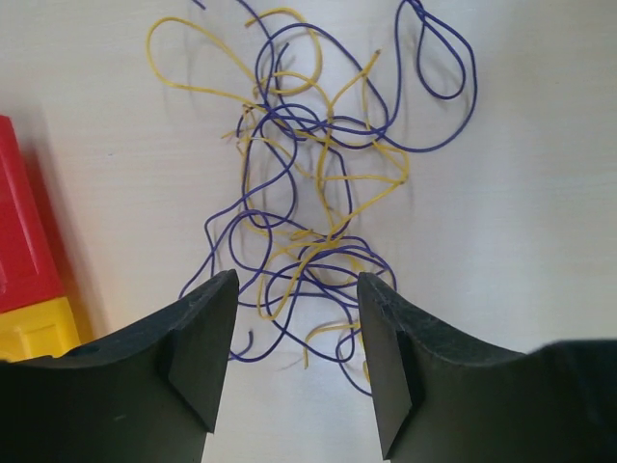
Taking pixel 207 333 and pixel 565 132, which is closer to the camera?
pixel 207 333

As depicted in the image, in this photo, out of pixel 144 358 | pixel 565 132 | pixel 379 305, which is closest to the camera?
pixel 144 358

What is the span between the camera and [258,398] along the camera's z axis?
0.254 m

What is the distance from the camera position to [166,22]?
0.241 m

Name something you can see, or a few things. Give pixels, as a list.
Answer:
- cables (318, 183)

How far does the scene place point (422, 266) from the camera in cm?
23.0

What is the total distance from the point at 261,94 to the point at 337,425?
0.218 metres

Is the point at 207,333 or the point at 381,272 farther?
the point at 381,272

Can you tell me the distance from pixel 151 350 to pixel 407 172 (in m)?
0.186

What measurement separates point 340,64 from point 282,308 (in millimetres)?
156

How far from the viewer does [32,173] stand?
26.6 centimetres

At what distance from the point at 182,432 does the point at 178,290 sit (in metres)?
0.178

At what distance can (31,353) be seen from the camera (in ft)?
0.734

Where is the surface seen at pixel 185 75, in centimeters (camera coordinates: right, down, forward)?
(-8.1, -10.4, 24.2)

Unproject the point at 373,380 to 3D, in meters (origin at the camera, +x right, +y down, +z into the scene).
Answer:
(0.020, 0.046, 0.121)

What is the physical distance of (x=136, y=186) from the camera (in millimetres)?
254

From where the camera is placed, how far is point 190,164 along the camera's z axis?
0.247 m

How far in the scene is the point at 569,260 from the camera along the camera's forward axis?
0.710 feet
